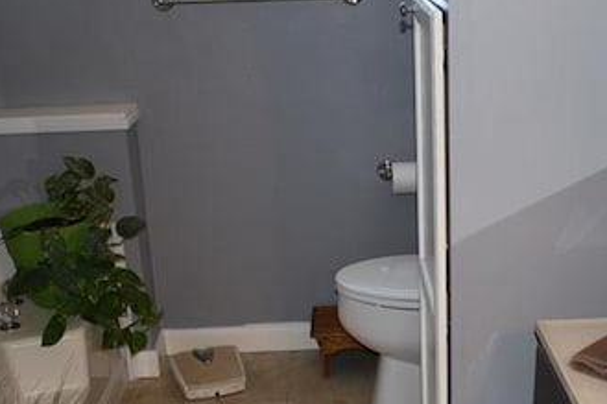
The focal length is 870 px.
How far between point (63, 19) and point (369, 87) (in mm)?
1021

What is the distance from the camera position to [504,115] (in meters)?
1.51

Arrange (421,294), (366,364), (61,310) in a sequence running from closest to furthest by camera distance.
(421,294) → (61,310) → (366,364)

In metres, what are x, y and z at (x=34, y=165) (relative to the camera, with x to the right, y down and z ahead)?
(-0.87, -0.12, 2.90)

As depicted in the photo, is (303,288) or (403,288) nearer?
(403,288)

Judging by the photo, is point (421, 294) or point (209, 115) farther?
point (209, 115)

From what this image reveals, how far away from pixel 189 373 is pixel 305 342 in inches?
17.9

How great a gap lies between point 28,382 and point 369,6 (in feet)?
5.25

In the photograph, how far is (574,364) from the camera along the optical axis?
1341mm

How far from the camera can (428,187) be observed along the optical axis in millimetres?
1873

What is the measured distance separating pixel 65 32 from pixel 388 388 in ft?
5.10

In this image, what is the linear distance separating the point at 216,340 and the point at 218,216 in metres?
0.48

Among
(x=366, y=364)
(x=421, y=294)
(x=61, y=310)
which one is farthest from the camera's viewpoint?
(x=366, y=364)

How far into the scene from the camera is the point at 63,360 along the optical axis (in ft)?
8.89

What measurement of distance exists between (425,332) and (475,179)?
593mm

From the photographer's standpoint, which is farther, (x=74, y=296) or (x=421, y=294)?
(x=74, y=296)

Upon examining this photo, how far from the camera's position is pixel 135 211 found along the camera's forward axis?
2965 millimetres

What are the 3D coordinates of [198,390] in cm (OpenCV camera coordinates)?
(-35, 64, 294)

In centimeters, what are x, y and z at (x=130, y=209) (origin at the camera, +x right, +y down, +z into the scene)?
(-57, 3, 294)

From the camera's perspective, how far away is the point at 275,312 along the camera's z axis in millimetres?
3220

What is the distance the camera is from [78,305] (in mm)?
2588

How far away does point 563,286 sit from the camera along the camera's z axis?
5.28 ft

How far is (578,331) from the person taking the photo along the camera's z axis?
1478 mm
